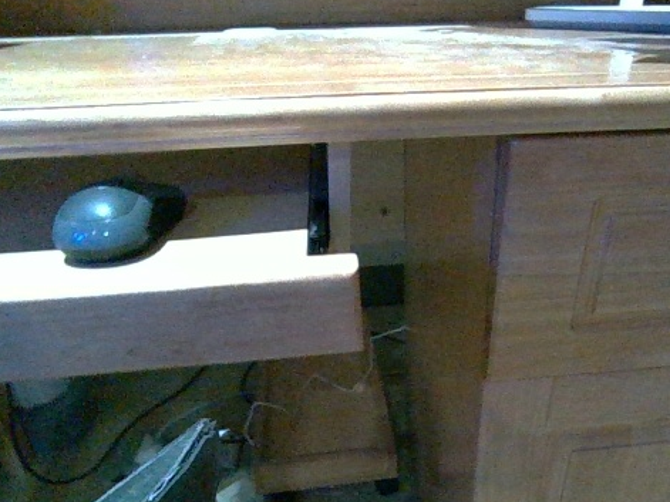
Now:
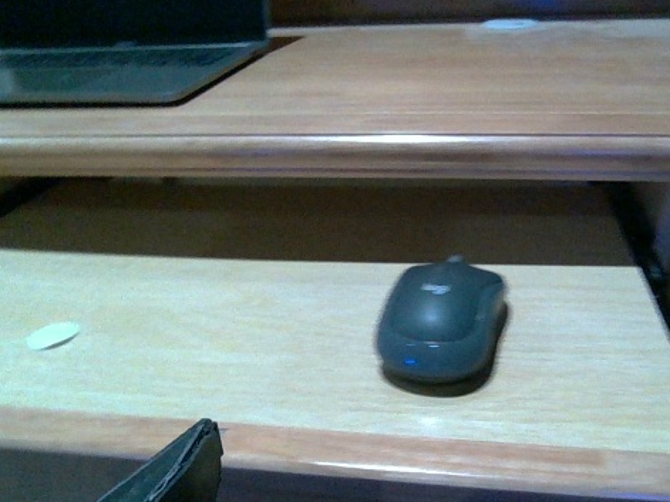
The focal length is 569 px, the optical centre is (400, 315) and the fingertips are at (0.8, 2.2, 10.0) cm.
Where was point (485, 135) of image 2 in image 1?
[116, 105]
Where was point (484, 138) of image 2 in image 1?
[114, 108]
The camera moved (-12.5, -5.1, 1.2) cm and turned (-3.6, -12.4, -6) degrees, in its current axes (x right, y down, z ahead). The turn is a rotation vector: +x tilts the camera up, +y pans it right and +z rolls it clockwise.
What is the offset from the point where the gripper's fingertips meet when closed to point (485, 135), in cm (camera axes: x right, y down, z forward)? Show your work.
Same point in image 1: (116, 105)
Lens distortion: small
Corrected for the turn = (116, 105) rotated by (3.6, 12.4, 6) degrees = (275, 60)
Shift in x = 275 - 485 = -210 px
Pixels from centre = 275 - 400 = -125 px
Depth = (focal length * move right - pixels from centre * move ahead) / shift = (569 * (-12.5) - (-125) * 1.2) / (-210) = (-7112.5 - (-150)) / (-210) = -6962.5 / (-210) = 33.2 cm
Right of the camera = (x - centre x) * depth / focal length = (485 - 400) * 33.2 / 569 = 5.0 cm
Down from the camera = (y - centre y) * depth / focal length = (135 - 315) * 33.2 / 569 = -10.5 cm
From the fingertips = (right, down, depth) - fingertips = (5.0, -10.5, 33.2) - (0.8, 2.2, 10.0) = (4.2, -12.7, 23.2) cm
Between the fingers? no
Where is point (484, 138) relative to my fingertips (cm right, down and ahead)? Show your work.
Same point in image 1: (114, 108)
Lens distortion: small
Corrected for the turn = (114, 108) rotated by (3.6, 12.4, 6) degrees = (273, 63)
Shift in x = 273 - 484 = -211 px
Pixels from centre = 273 - 400 = -127 px
Depth = (focal length * move right - pixels from centre * move ahead) / shift = (569 * (-12.5) - (-127) * 1.2) / (-211) = (-7112.5 - (-152.4)) / (-211) = -6960.1 / (-211) = 33.0 cm
Right of the camera = (x - centre x) * depth / focal length = (484 - 400) * 33.0 / 569 = 4.9 cm
Down from the camera = (y - centre y) * depth / focal length = (138 - 315) * 33.0 / 569 = -10.3 cm
From the fingertips = (right, down, depth) - fingertips = (4.9, -10.3, 33.0) - (0.8, 2.2, 10.0) = (4.1, -12.5, 23.0) cm
Between the fingers? no
